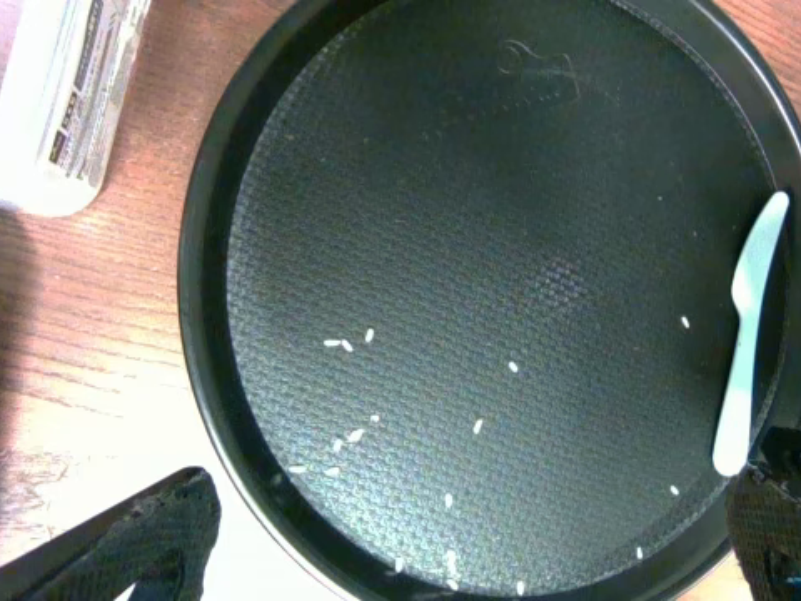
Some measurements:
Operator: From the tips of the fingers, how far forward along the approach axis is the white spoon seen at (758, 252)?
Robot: 240 millimetres
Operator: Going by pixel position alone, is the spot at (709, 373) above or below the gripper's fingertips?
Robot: Above
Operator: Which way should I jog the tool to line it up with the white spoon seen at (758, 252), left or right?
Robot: Right
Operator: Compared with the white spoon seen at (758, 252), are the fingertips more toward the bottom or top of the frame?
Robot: Bottom
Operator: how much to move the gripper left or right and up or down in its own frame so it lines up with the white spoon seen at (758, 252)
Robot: 174 millimetres right, 46 millimetres down
